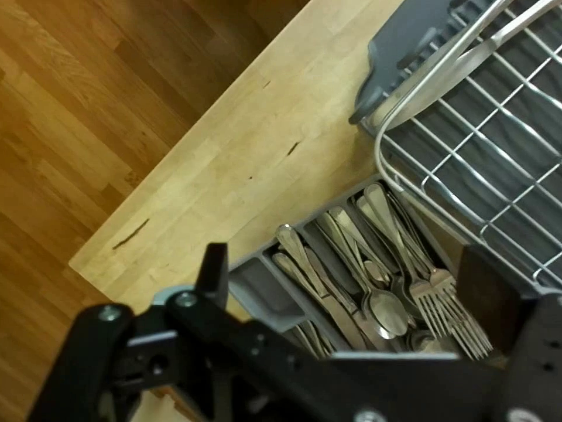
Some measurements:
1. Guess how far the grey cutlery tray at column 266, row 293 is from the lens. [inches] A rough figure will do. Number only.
24
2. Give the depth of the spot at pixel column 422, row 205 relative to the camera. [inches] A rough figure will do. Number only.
19
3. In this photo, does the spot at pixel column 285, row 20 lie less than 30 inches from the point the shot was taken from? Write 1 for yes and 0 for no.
0
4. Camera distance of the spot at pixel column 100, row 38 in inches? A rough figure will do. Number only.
55
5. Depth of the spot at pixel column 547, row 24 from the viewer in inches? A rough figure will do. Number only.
17
